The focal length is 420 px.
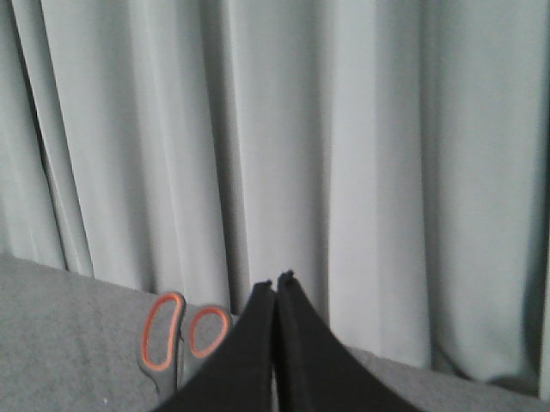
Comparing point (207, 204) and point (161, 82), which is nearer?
point (161, 82)

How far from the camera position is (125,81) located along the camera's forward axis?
0.611 metres

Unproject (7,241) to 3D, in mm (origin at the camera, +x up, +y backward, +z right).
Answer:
(-87, -826, -527)

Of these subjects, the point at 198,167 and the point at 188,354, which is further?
the point at 198,167

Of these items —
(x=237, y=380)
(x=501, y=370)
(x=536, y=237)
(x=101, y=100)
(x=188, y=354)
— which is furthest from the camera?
(x=101, y=100)

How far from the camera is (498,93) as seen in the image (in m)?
0.421

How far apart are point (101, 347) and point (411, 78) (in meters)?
0.504

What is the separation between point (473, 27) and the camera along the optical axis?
416 millimetres

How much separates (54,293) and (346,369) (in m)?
0.729

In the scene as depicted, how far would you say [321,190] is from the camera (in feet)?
1.775

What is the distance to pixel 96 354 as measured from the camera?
0.547m

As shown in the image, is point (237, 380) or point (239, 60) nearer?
point (237, 380)

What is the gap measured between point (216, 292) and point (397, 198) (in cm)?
30.6

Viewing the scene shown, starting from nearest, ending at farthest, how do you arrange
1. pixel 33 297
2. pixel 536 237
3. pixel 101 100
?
pixel 536 237 < pixel 101 100 < pixel 33 297

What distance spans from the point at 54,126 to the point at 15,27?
0.521 ft

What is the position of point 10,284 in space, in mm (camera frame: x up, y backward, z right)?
(-147, -714, -450)

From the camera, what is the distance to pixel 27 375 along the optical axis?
1.678 ft

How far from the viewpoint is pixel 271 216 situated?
0.541 m

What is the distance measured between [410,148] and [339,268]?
0.574 ft

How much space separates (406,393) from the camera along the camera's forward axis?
468mm

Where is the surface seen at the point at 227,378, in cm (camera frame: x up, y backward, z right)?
(-3.0, -6.9, -0.8)

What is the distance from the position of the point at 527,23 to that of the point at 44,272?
0.796 m

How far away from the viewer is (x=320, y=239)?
0.561 meters
